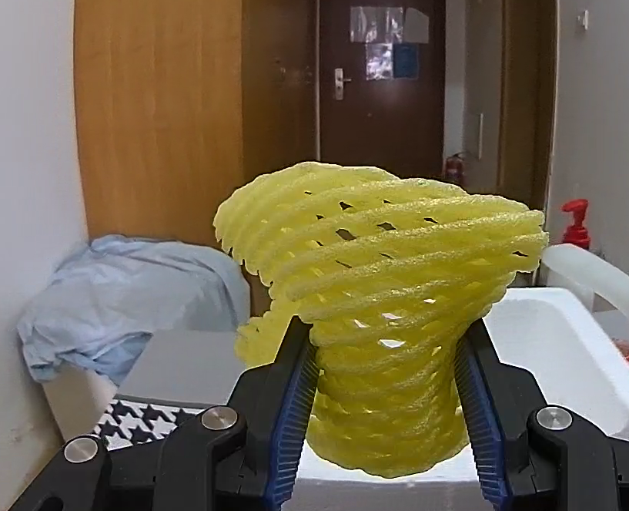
[request] Which is nearer in depth, pixel (172, 176) or pixel (502, 437)?
[reply] pixel (502, 437)
[request] please estimate depth for pixel (205, 483)
[reply] 0.07 m
[request] I need to know which of pixel (71, 68) and pixel (364, 474) is farther from the camera.
[reply] pixel (71, 68)
[request] Could you estimate how far pixel (135, 274) is from the camera?
[reply] 1.32 m
[request] How far does the camera sit from pixel (599, 150)?
[reply] 1.51 m
